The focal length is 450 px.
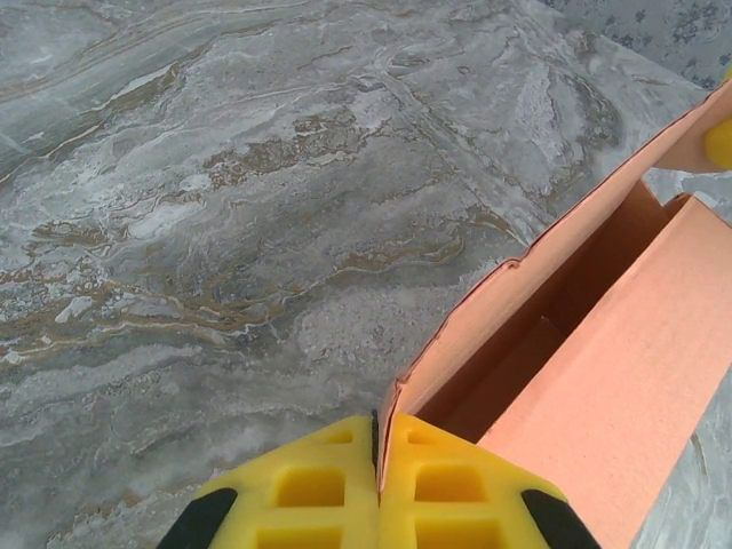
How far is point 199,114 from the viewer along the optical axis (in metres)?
0.286

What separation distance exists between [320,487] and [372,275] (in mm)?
183

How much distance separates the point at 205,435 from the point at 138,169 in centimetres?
15.4

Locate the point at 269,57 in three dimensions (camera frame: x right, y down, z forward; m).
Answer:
(-0.078, -0.165, 0.339)

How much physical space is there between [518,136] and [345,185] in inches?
6.60

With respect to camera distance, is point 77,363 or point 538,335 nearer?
point 77,363

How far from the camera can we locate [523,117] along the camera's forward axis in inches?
15.05

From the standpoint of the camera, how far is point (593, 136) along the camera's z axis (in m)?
0.394

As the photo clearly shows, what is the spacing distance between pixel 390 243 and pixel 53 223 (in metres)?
0.175

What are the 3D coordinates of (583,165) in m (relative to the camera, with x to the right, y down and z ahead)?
(0.174, -0.090, 0.365)

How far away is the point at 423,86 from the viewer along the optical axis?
370 millimetres

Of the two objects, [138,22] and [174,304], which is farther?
[138,22]

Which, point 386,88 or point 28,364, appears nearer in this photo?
point 28,364

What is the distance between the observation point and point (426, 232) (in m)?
0.279

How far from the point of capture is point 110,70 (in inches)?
11.35

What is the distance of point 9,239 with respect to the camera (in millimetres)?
209

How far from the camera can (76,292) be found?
0.667ft

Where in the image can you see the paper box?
(606, 366)
